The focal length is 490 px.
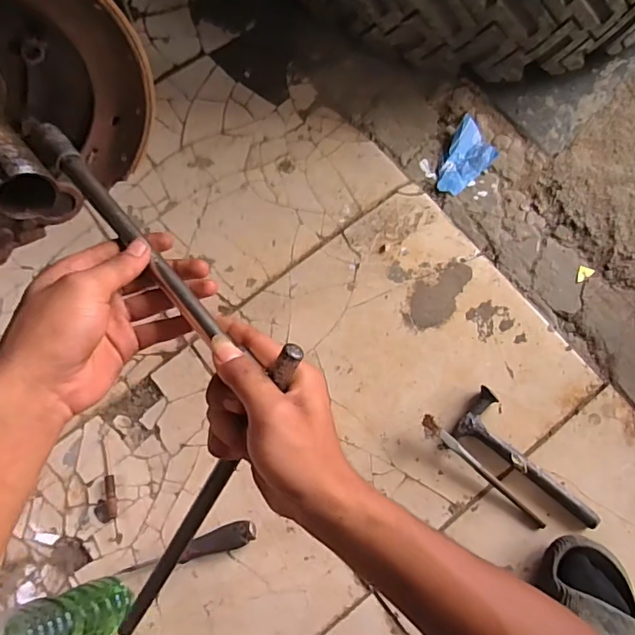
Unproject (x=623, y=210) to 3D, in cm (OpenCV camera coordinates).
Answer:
(44.2, -15.5, 65.3)

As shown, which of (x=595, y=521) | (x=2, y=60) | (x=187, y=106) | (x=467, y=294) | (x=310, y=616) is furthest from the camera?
(x=187, y=106)

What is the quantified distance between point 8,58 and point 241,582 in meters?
0.550

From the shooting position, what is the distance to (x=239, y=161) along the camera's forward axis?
78.6 centimetres

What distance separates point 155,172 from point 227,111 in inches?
5.75

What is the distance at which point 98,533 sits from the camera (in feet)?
2.122

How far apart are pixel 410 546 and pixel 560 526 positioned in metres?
0.348

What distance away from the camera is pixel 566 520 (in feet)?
1.754

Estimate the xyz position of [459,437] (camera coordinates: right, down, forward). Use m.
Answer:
(0.178, 0.150, 0.581)

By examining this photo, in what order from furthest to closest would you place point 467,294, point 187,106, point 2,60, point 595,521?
point 187,106
point 467,294
point 595,521
point 2,60

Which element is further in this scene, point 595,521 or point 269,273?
point 269,273

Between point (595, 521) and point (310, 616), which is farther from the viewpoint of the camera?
point (310, 616)

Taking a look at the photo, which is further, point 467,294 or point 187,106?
point 187,106

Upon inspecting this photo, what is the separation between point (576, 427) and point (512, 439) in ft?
0.274

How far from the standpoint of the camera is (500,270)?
0.659 metres

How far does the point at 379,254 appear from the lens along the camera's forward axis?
0.694 m

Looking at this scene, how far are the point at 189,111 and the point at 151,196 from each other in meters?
0.153

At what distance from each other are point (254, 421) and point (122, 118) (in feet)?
0.974

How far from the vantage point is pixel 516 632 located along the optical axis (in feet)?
0.924

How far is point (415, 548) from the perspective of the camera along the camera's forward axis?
0.296 m

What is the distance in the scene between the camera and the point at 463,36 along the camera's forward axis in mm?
668

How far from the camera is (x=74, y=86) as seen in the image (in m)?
0.421

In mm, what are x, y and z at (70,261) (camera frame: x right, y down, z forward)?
(-156, -34, 357)
